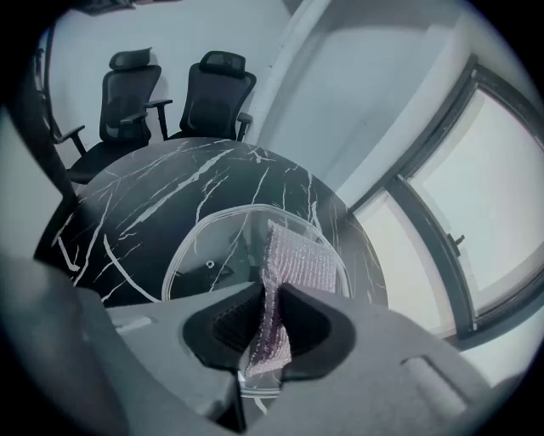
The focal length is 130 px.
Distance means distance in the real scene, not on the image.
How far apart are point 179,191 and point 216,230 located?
0.115m

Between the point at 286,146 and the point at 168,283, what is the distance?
0.930m

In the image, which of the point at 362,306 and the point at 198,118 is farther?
the point at 198,118

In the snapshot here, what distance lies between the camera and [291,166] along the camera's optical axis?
484 mm

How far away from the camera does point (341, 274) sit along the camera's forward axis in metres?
0.243

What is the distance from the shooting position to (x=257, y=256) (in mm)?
200

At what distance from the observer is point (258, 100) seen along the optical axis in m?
0.638

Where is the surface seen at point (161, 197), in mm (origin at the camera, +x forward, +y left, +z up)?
(189, 204, 38)

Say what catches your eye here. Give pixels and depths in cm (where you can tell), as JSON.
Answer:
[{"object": "lid", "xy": [201, 247], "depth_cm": 17.2}, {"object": "cloth", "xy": [297, 260]}]

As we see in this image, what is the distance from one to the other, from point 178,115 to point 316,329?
4.499 ft

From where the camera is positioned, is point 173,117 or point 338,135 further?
point 173,117

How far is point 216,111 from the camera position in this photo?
797mm

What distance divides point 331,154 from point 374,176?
0.757ft

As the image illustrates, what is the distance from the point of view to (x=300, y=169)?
0.507m

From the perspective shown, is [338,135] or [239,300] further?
[338,135]

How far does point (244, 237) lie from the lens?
0.213m

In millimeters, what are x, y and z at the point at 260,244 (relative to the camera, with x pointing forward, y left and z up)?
(215, 22, -45)

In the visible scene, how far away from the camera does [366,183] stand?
0.518 meters
